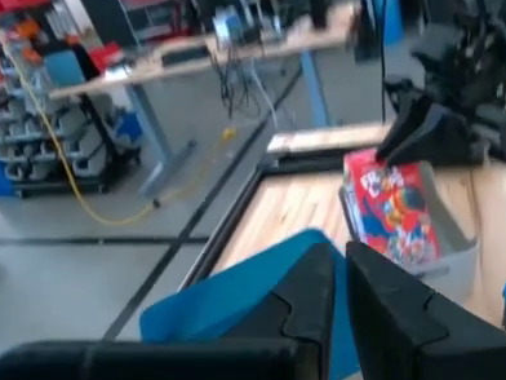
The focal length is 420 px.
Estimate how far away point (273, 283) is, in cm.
57.4
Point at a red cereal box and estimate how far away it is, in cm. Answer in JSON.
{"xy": [382, 191], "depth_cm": 44.6}
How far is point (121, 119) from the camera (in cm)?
353.3
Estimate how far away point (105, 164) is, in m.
3.003
